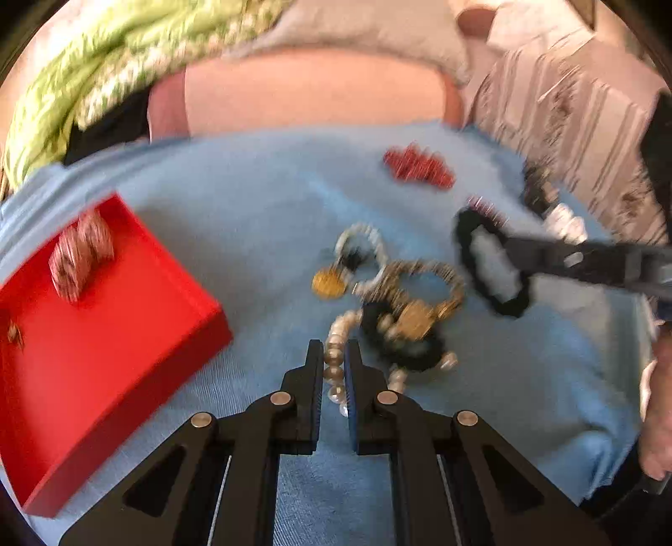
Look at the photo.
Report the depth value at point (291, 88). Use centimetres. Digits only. 41.9
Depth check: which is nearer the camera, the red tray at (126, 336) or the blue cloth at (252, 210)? red tray
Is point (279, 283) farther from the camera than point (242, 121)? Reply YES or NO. NO
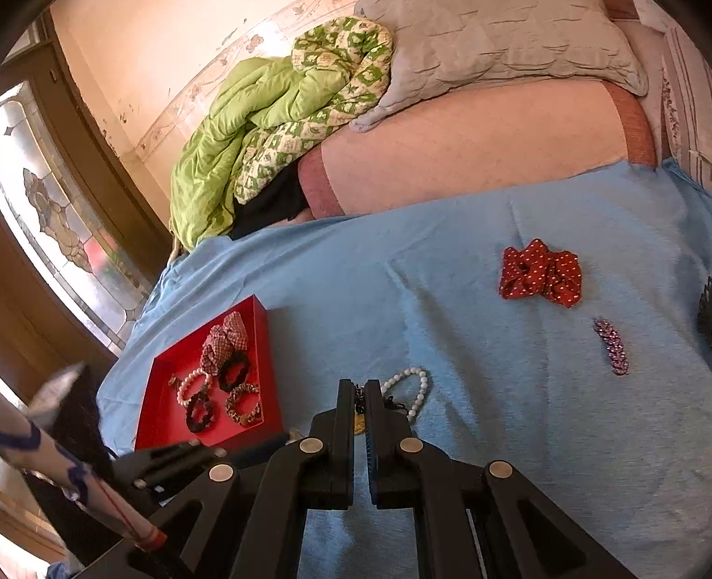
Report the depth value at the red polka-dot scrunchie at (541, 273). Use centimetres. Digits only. 23.2
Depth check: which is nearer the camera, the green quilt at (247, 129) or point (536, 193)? point (536, 193)
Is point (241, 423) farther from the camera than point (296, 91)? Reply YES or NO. NO
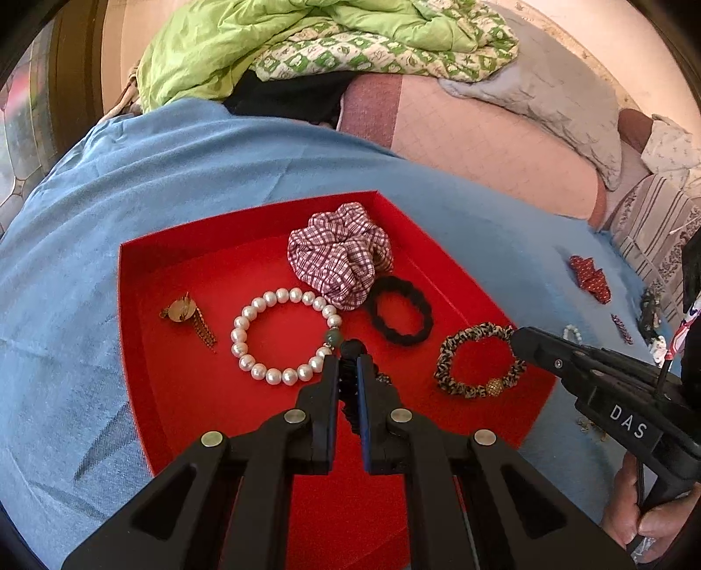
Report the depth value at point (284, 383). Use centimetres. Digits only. 14.5
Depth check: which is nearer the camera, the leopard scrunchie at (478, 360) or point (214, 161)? leopard scrunchie at (478, 360)
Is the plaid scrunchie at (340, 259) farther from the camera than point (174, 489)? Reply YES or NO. YES
